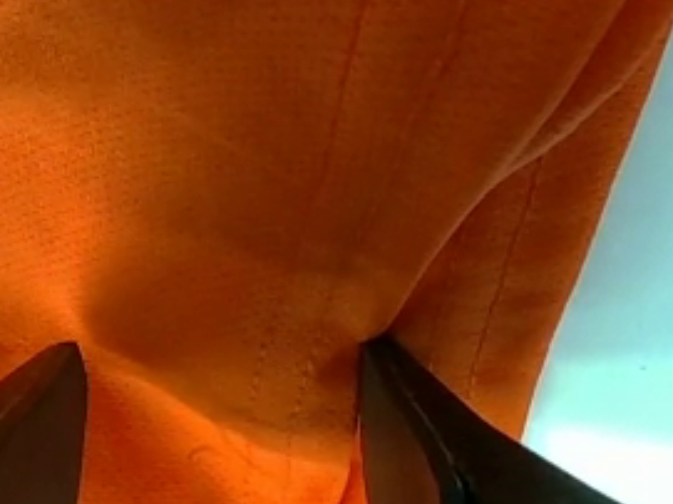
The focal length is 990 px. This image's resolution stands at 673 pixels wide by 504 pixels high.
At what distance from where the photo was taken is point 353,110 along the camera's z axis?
0.343ft

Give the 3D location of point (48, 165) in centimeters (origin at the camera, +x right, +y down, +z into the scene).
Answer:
(-3.5, -1.0, 11.4)

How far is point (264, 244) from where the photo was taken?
0.121m

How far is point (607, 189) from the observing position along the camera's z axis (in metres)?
0.116

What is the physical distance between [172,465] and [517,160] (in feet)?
0.276

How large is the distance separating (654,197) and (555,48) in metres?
0.036

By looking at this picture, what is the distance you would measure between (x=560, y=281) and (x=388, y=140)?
0.111 feet

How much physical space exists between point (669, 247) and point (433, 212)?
3.9cm

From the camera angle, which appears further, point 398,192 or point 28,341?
point 28,341

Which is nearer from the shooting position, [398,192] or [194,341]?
[398,192]

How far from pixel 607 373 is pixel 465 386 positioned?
0.094 ft

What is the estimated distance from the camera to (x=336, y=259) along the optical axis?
0.121 m

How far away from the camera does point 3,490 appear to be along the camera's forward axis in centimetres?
9.9

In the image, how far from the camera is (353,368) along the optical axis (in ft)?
0.449

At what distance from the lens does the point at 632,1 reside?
9.5 cm

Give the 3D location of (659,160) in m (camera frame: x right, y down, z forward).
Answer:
(0.038, -0.011, 0.119)

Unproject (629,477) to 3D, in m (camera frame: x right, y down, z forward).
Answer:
(0.053, 0.041, 0.183)

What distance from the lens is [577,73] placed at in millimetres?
99

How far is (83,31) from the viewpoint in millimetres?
98

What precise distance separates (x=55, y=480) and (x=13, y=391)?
0.015 meters
